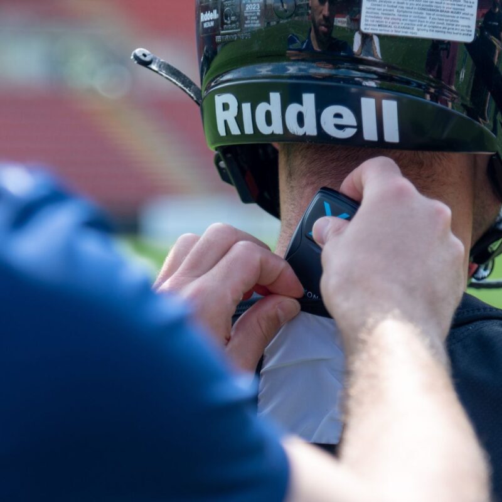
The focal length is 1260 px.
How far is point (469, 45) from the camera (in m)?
0.810
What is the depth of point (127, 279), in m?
0.556
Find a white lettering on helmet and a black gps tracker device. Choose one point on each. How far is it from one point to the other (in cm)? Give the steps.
White lettering on helmet: at (305, 118), depth ≈ 81.0 cm
Black gps tracker device: at (306, 242), depth ≈ 78.0 cm
Offset in the image plane ≈ 8.0 cm
Depth offset = 81.0 − 78.0 = 3.0 cm
Straight-line distance = √(offset in the image plane² + depth offset²) = √(8.0² + 3.0²) = 8.5 cm
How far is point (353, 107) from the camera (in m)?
0.800
